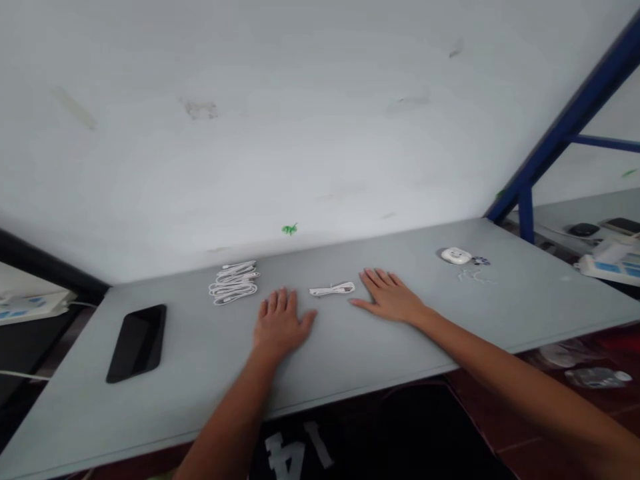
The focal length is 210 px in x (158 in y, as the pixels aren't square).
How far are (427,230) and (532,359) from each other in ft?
3.071

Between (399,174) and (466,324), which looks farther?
(399,174)

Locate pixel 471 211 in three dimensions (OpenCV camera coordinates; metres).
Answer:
(0.449, -0.114, 0.645)

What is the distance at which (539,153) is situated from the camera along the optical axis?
49.1 cm

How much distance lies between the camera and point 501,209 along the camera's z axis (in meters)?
0.623

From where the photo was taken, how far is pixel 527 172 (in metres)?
0.531

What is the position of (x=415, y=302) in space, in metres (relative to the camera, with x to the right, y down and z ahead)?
(0.180, 0.157, 0.411)

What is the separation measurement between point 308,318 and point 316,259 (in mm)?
207

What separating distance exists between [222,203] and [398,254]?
50.1cm

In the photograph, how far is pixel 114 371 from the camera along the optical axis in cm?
38.1

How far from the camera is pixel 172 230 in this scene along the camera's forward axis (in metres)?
0.562

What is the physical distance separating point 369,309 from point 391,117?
2.070 feet

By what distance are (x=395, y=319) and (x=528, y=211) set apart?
0.535m

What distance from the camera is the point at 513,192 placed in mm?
580

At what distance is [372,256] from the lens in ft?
1.856

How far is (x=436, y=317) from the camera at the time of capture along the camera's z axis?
0.373 m

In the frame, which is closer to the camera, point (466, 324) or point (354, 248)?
point (466, 324)

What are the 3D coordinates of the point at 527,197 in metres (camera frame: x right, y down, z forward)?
(0.533, -0.146, 0.562)

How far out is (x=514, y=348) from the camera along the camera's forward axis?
42.8cm

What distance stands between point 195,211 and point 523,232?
88.6 cm
